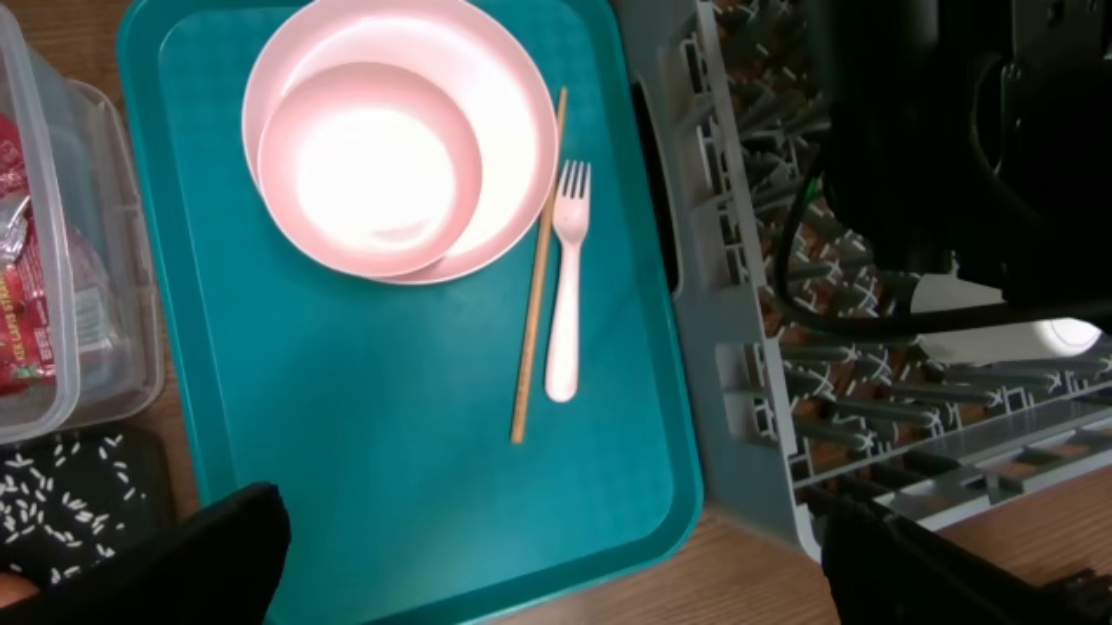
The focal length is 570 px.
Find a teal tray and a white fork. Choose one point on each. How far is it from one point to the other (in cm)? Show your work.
Teal tray: at (350, 374), depth ≈ 34.7 cm
White fork: at (574, 202), depth ≈ 38.0 cm
Offset across the image ≈ 17.8 cm
Depth offset = 38.0 - 34.7 = 3.3 cm
Distance = √(offset across the image² + depth offset²) = √(17.8² + 3.3²) = 18.1 cm
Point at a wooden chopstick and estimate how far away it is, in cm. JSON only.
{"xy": [562, 106], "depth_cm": 38.8}
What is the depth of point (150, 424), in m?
0.321
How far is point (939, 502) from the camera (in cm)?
35.3
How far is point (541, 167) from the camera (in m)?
0.370
